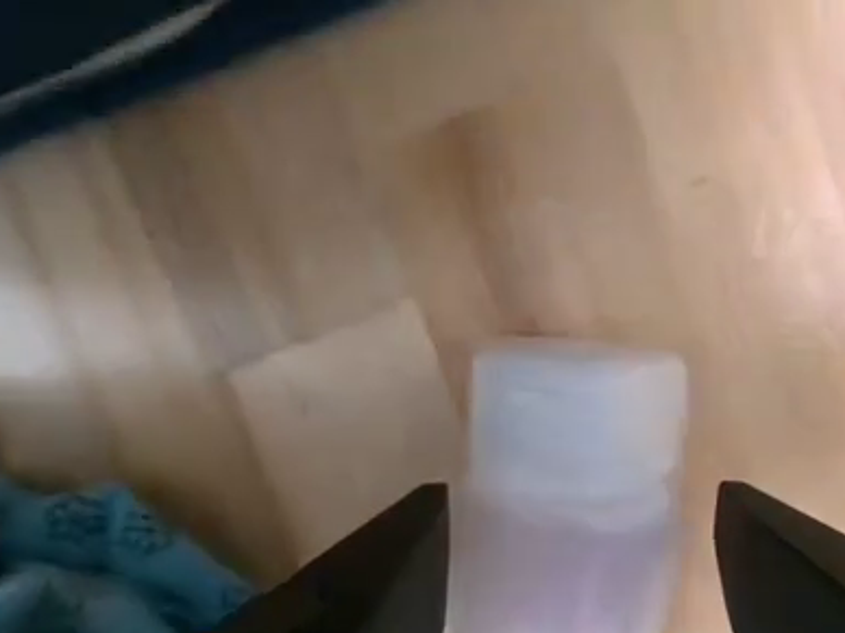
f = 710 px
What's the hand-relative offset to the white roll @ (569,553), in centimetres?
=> Travel 0.1 centimeters to the left, 0.9 centimeters down and 0.4 centimeters forward.
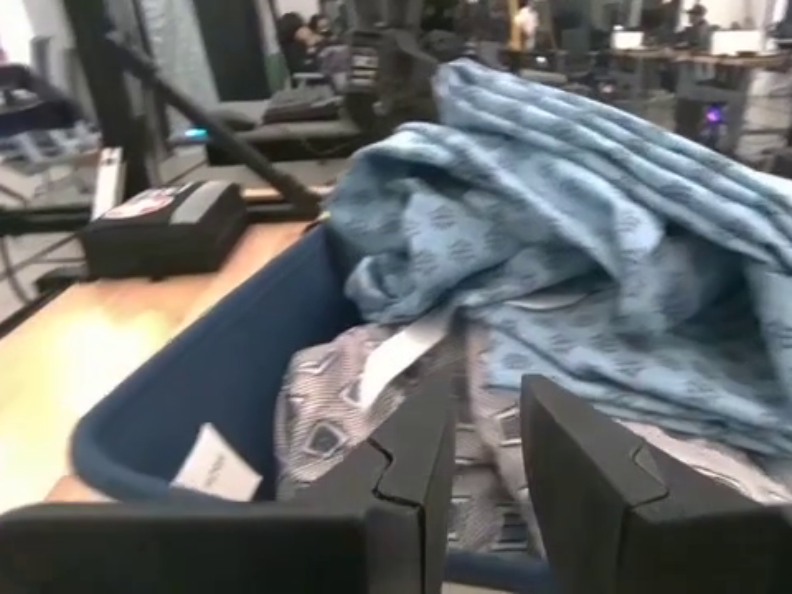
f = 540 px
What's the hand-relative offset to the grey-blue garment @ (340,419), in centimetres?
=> Travel 5.5 centimeters to the left, 7.2 centimeters down and 9.9 centimeters forward.
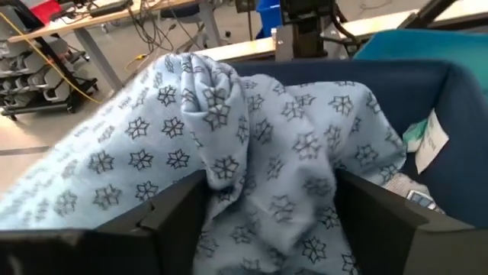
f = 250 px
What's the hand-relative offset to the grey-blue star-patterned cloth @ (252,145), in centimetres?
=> Travel 0.8 centimeters to the left, 1.9 centimeters up and 0.3 centimeters back.
